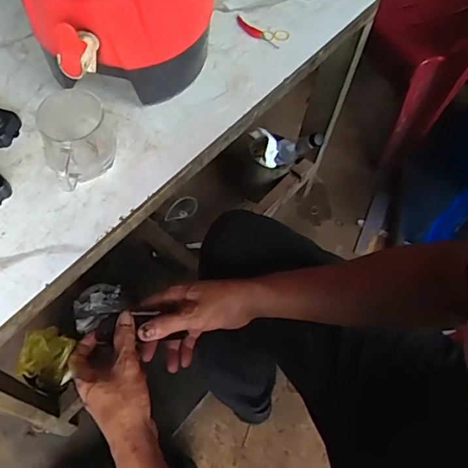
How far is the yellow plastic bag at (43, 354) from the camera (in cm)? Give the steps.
Edge pixels: (52, 326), (52, 389)
Actual size ≈ 11.5 cm
Size in the image = 389 - 326 = 63 px
Focal length ≈ 480 px
Depth = focal length · actual size / size in the image = 480 · 11.5 / 63 = 87.6 cm
